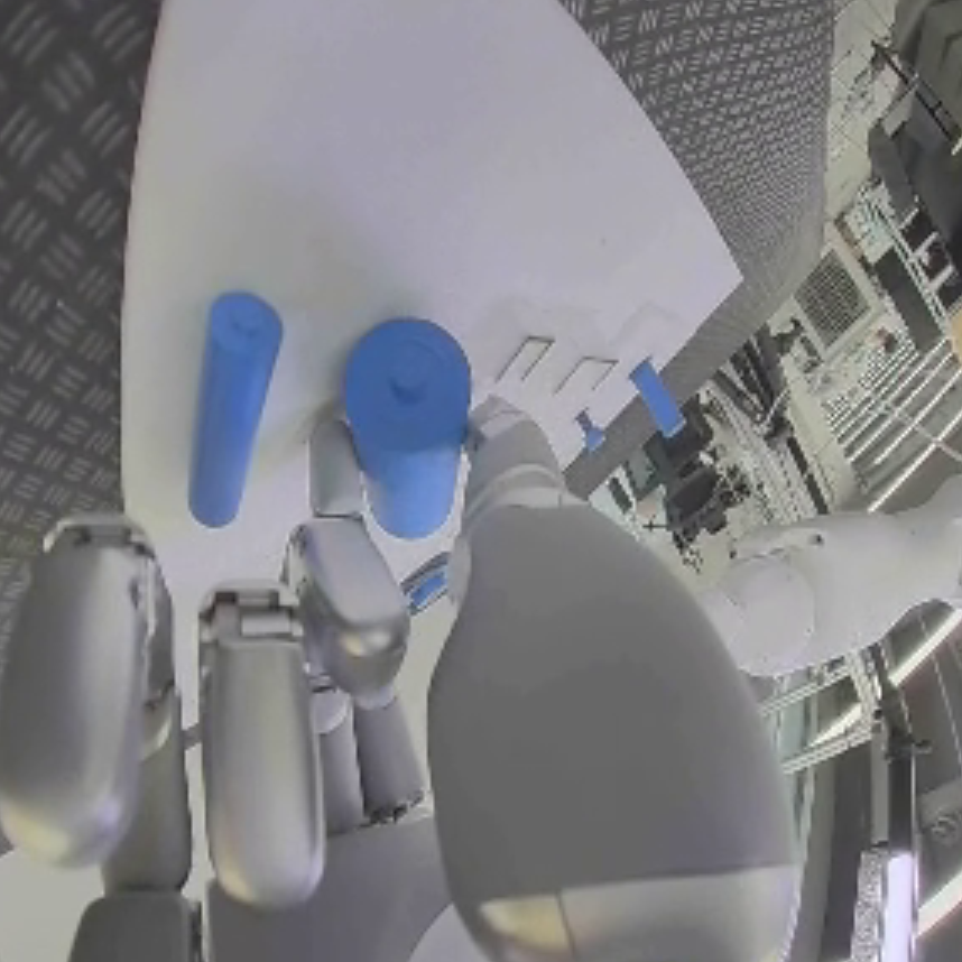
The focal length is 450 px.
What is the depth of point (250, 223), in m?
0.07
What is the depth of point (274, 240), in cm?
8.0
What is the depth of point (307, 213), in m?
0.08
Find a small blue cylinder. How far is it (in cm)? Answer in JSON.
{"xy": [243, 331], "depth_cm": 7.9}
